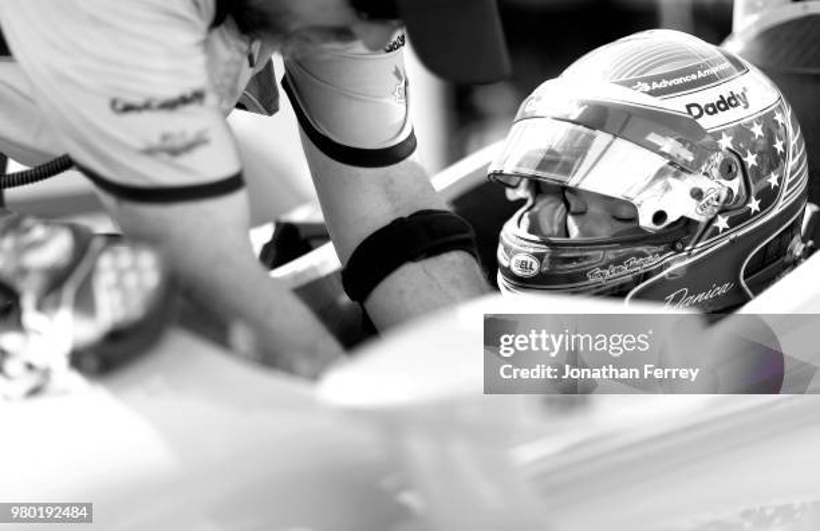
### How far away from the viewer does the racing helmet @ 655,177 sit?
1.757 m.

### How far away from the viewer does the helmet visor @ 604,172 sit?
1.758 m.

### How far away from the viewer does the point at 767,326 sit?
1.576 m.

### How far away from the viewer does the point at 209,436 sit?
1.407 m.

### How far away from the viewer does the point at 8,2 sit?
1.522 m.

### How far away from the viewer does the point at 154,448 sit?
1.416 m.

